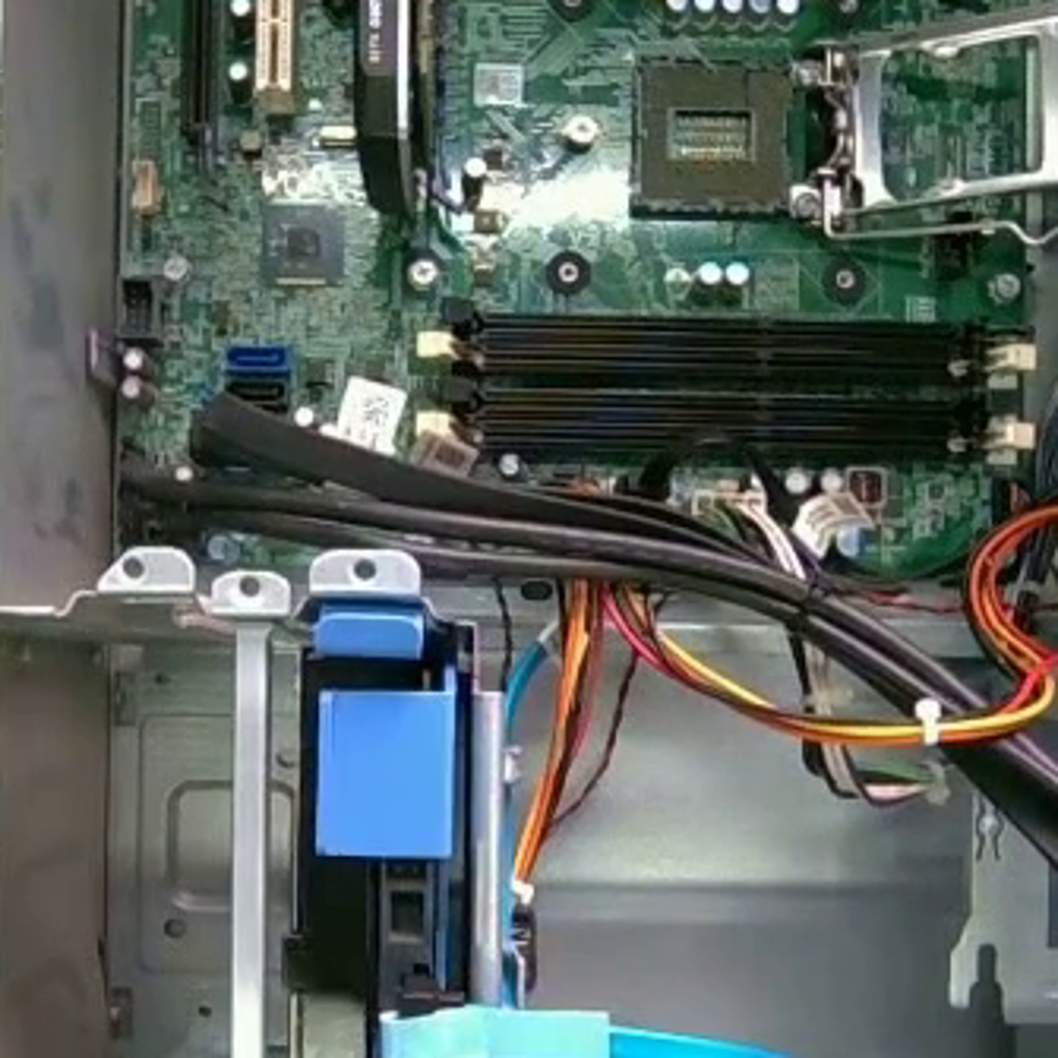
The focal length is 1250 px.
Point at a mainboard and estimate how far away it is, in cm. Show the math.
Pixel: (623, 127)
Opposite edges: (121, 231), (1024, 250)
Apparent span = sqrt((1024 - 121)^2 + (250 - 231)^2) = 903 px
Physical span ≈ 24.3 cm
Distance from the camera = focal length * physical span / apparent span = 1250 * 24.3 / 903 = 33.6 cm
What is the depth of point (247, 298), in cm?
33.4
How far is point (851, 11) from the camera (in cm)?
33.5
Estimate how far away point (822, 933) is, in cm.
35.4
